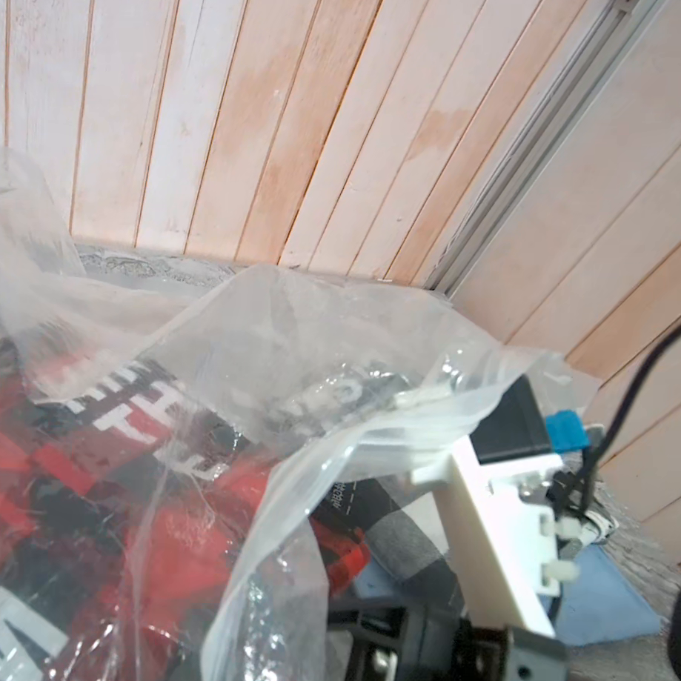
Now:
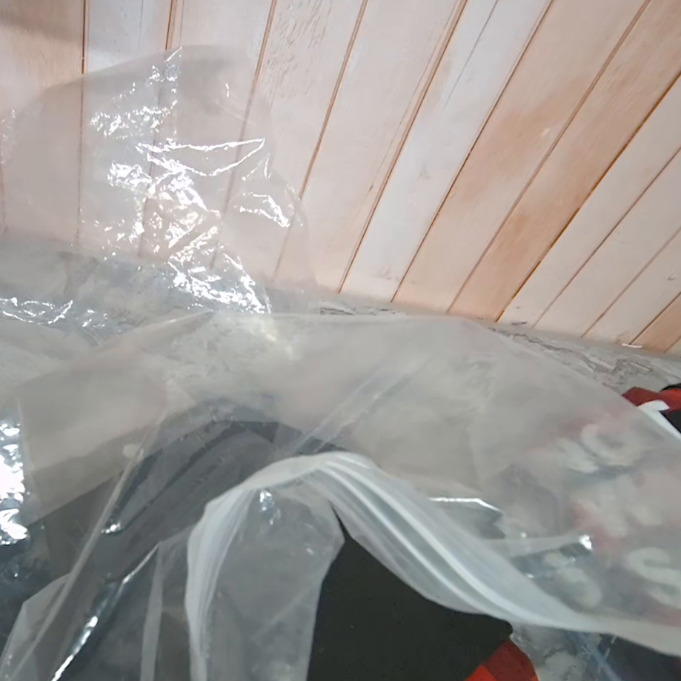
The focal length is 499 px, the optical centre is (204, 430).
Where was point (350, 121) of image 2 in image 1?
[107, 80]
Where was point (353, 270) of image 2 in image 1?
[142, 224]
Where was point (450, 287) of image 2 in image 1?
[232, 237]
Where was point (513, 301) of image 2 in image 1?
[286, 246]
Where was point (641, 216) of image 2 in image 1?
[365, 166]
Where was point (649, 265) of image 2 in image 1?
[381, 209]
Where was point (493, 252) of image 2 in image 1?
[260, 202]
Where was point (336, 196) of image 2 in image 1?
[111, 152]
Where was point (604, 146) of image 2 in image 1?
[323, 105]
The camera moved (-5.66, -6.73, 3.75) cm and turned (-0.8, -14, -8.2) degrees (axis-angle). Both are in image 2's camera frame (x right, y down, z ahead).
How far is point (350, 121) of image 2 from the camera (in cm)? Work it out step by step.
Match in image 1: (107, 80)
Lens distortion: small, but non-square pixels can throw off triangulation
Estimated depth ≈ 42.8 cm
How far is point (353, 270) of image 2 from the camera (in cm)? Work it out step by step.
Match in image 1: (142, 224)
Lens distortion: small, but non-square pixels can throw off triangulation
Estimated depth ≈ 52.5 cm
